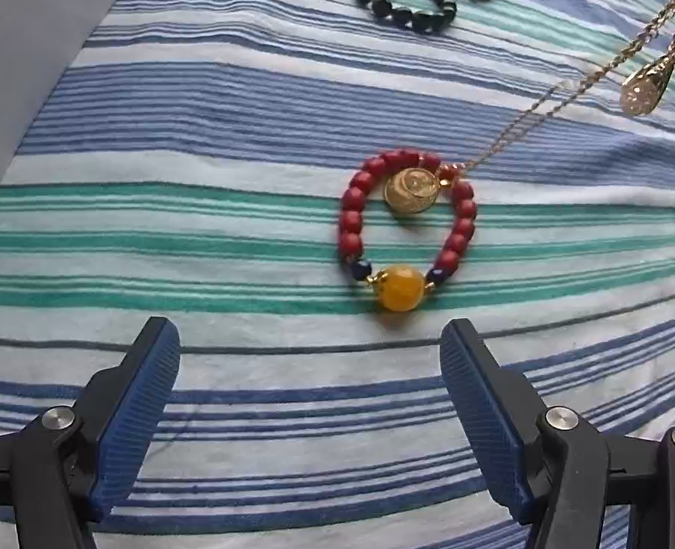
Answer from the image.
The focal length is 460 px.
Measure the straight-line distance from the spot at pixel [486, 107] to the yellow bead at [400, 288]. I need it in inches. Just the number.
5.4
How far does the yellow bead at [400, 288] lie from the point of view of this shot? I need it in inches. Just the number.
6.3
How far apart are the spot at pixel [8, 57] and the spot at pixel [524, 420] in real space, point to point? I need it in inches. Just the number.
7.4
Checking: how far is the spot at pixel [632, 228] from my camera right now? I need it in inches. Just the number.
9.2
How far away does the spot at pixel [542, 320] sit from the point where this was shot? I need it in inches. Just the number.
7.4
